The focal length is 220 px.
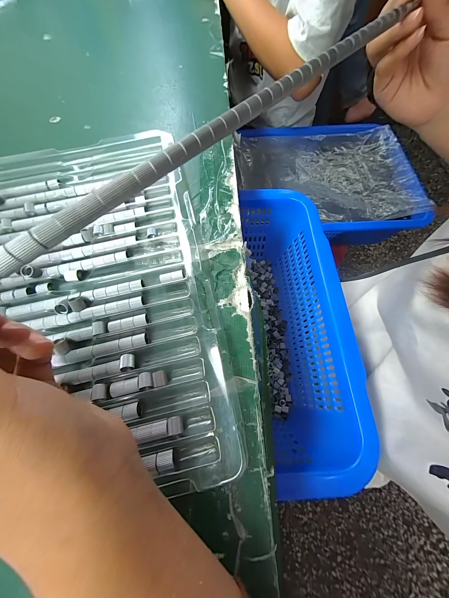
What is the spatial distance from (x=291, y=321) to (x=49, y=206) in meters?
0.317

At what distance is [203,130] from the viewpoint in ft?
0.339

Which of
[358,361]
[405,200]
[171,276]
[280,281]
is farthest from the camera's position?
[405,200]

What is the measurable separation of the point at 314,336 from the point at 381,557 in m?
0.943

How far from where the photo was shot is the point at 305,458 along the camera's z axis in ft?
0.678

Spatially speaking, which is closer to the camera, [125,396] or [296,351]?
[125,396]

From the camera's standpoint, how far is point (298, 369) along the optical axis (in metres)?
0.302

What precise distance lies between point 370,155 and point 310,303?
53.6 cm

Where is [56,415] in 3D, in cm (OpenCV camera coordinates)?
(-5.9, 4.1, 7.6)

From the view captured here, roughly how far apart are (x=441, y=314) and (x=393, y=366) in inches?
4.60

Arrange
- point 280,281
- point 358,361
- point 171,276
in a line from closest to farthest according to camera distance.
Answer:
point 171,276
point 358,361
point 280,281

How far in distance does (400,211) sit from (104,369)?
626 mm

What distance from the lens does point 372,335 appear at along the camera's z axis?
31.4 cm

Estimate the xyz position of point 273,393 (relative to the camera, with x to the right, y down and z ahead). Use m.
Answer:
(0.070, 0.137, 0.310)

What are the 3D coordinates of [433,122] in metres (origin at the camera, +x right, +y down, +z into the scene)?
(0.218, -0.184, 0.225)

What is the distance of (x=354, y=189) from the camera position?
522 millimetres

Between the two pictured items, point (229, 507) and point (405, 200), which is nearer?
point (229, 507)

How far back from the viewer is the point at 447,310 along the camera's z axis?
0.593 ft

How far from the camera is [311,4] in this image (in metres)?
0.333

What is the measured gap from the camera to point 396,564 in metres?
0.668

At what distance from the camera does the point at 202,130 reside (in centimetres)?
10.3

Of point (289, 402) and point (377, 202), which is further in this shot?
point (377, 202)

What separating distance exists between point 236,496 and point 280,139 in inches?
28.50
